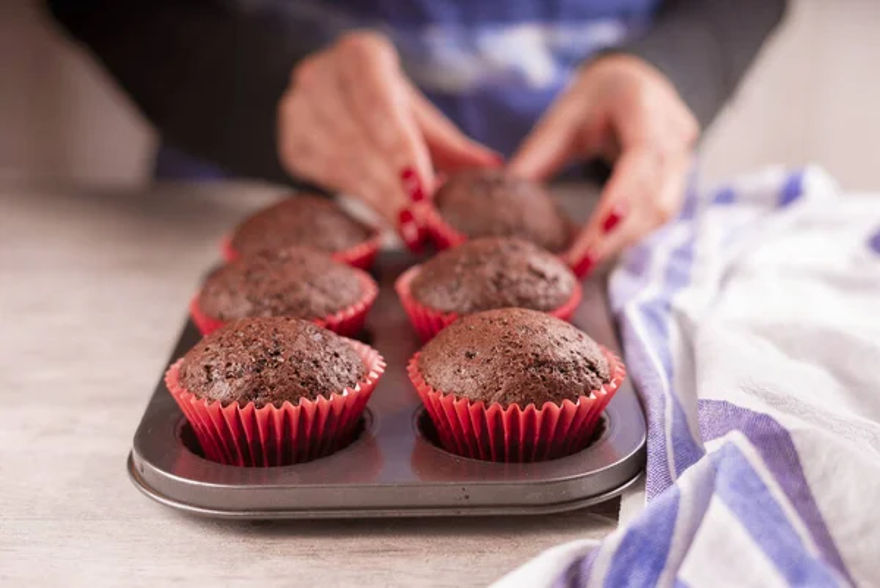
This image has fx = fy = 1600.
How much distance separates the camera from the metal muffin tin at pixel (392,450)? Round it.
56 centimetres from the camera.
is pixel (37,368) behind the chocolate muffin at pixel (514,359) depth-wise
yes
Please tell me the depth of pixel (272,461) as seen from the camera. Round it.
Roughly 56 centimetres from the viewpoint.
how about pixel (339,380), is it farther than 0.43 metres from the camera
yes
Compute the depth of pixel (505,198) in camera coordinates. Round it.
Around 74 centimetres.
